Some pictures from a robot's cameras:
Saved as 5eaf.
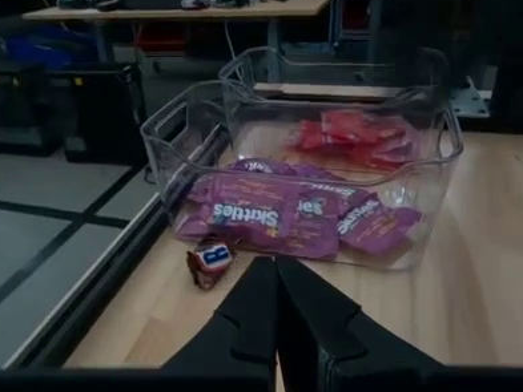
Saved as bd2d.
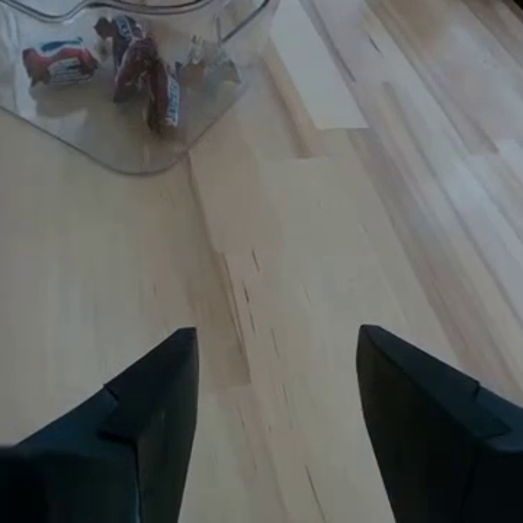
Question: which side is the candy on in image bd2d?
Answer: Left

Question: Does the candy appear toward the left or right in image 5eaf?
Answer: Right

